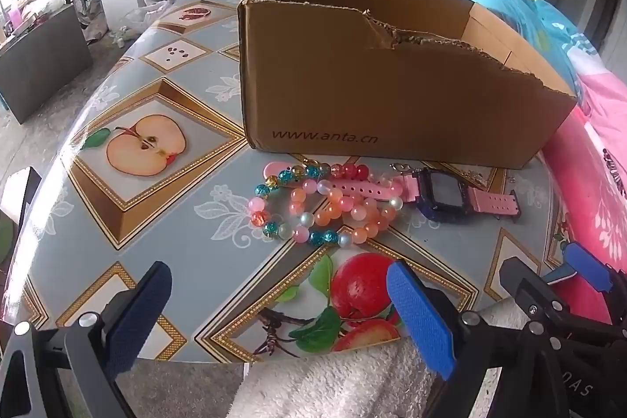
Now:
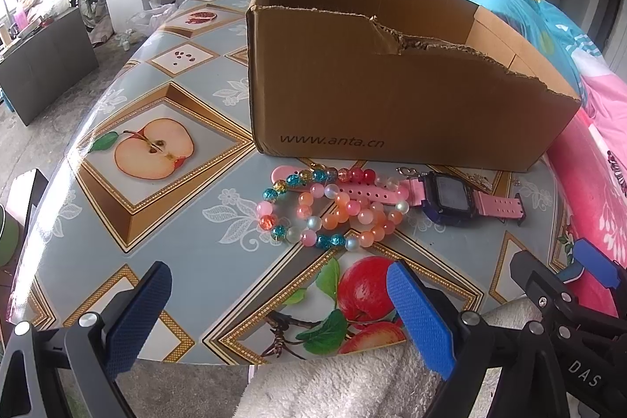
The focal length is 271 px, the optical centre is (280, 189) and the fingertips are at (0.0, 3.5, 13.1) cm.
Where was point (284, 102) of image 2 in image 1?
[273, 97]
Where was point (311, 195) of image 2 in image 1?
[304, 191]
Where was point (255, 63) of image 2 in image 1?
[246, 57]
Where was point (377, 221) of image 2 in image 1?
[370, 217]
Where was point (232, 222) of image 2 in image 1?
[224, 219]
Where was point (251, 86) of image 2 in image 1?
[243, 81]
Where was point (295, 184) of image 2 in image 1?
[287, 180]
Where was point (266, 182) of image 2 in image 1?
[258, 178]
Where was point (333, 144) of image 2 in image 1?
[326, 139]
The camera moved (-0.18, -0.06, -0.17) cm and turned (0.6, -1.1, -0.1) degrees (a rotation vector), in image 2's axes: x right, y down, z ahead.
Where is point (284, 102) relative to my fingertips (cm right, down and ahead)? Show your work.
Same point in image 1: (273, 97)
Lens distortion: small
Without the rotation = (273, 97) rotated by (-0.6, 1.1, 0.1) degrees = (278, 100)
Shift in x = 278 - 284 = -6 px, too small to triangulate
Estimated depth ≈ 15.9 cm
Right of the camera ≈ 0.2 cm
Down from the camera ≈ -5.3 cm
From the fingertips = (right, down, depth) - fingertips = (0.2, -5.3, 15.9) - (0.0, 3.5, 13.1) = (0.2, -8.8, 2.8) cm
If I closed now, would that point be between the fingertips? no
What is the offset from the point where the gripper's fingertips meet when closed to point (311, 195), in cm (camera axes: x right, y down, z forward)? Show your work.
Same point in image 1: (304, 191)
Lens distortion: small
Without the rotation = (304, 191) rotated by (-0.6, 1.1, 0.1) degrees = (309, 194)
Shift in x = 309 - 311 = -2 px, too small to triangulate
Estimated depth ≈ 17.9 cm
Right of the camera = (x - centre x) * depth / focal length = (311 - 280) * 17.9 / 271 = 2.0 cm
Down from the camera = (y - centre y) * depth / focal length = (195 - 189) * 17.9 / 271 = 0.4 cm
From the fingertips = (right, down, depth) - fingertips = (2.0, 0.4, 17.9) - (0.0, 3.5, 13.1) = (2.0, -3.1, 4.8) cm
If I closed now, would that point be between the fingertips? no
